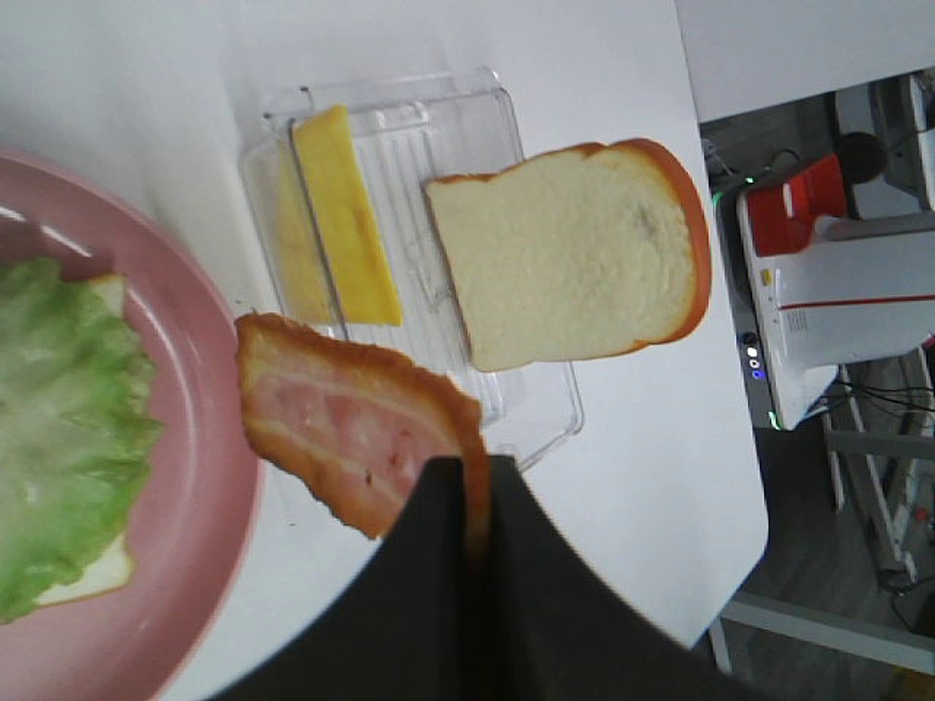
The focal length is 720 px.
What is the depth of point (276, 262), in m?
0.32
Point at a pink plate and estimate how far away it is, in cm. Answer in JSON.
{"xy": [119, 643], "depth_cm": 26.0}
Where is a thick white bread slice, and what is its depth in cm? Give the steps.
Position in the image: (576, 249)
Endpoints: (552, 152), (601, 354)
Size in the image = sqrt((601 - 552)^2 + (354 - 152)^2) = 208 px
True size ≈ 9.8 cm
Depth = focal length * true size / size in the image = 720 * 9.8 / 208 = 33.9 cm
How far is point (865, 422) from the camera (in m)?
2.93
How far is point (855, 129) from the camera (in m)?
2.61
